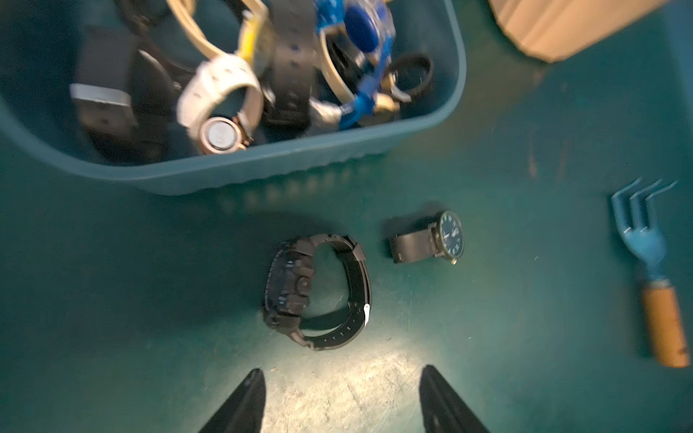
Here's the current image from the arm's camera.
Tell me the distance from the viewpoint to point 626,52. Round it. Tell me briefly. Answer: Point 626,52 sits about 33 centimeters away.
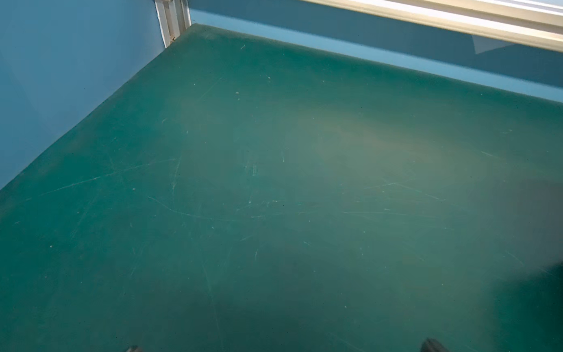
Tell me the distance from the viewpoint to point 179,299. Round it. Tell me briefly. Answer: Point 179,299 sits about 16 centimeters away.
